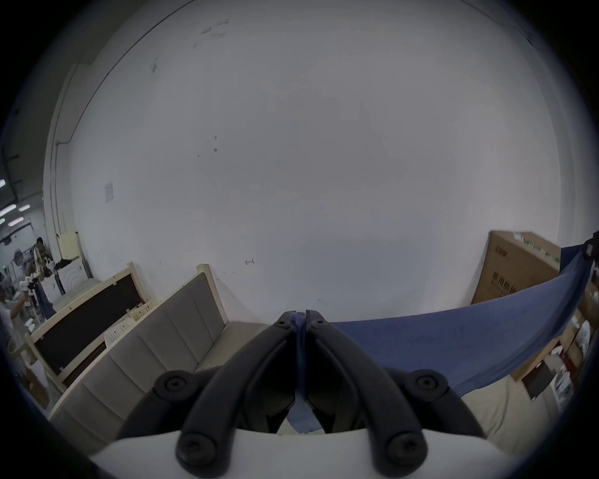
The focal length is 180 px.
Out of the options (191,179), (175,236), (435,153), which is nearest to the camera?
(435,153)

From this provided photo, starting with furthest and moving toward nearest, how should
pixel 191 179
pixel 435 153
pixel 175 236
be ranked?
pixel 175 236
pixel 191 179
pixel 435 153

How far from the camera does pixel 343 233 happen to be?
706mm

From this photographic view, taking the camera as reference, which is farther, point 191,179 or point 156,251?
point 156,251

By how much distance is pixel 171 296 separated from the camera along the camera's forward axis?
60.1 cm

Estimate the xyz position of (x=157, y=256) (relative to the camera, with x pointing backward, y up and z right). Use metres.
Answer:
(-0.933, -0.105, -0.949)

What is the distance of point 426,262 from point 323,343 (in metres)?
0.83

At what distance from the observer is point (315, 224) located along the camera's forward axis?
2.340 feet

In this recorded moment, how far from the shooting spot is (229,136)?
25.65 inches

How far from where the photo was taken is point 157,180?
77.2 cm

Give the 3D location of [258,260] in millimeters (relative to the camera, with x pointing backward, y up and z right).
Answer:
(-805, -92, -193)

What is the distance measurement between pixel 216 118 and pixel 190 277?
0.88 m

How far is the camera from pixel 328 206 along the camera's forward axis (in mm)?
684

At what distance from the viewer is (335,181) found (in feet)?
2.13

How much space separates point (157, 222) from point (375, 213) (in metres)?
1.19

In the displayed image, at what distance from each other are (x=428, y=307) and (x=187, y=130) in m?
1.55

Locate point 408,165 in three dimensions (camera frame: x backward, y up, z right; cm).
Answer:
(-57.5, 29.6, 42.8)

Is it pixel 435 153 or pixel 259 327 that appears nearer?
pixel 435 153

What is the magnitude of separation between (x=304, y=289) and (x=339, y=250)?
25.0 cm

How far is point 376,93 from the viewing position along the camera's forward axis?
1.641 ft

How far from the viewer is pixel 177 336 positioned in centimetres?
56.1

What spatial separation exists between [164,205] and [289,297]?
0.87 meters

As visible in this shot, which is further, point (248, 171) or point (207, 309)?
point (207, 309)
